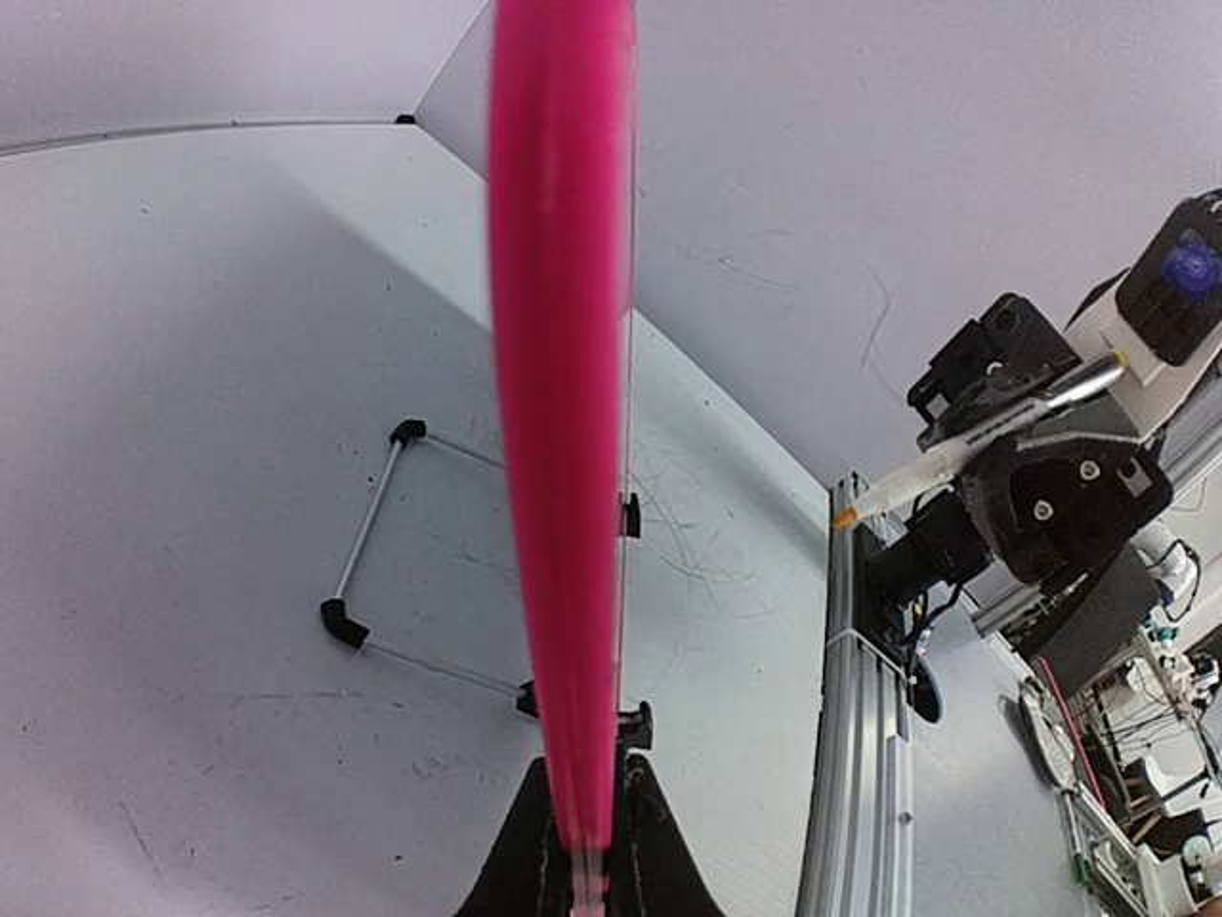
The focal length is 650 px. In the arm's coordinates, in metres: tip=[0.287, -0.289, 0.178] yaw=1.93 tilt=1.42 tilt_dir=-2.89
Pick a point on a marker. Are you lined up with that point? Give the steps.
Marker: pixel (936, 469)
Spot straight below the gripper: (316, 912)
Error right in the image ≈ 0.070 m
Error up in the image ≈ 0.075 m
Image right, in the arm's axes = (cos(yaw), sin(yaw)) = (cos(1.93), sin(1.93)) = (-0.352, 0.936)
Image up, in the arm's axes = (-sin(yaw), cos(yaw)) = (-0.936, -0.352)
Move = error right × image right + error up × image up = 0.070 × (-0.352, 0.936) + 0.075 × (-0.936, -0.352) = (-0.095, 0.039) m
New position = tip + move = (0.287, -0.289) + (-0.095, 0.039) = (0.192, -0.250) m
Distance to move = √((-0.095)² + 0.039²) = 0.103 m
Lined up (within 0.02 m)? 0.103 ≥ 0.02, so no
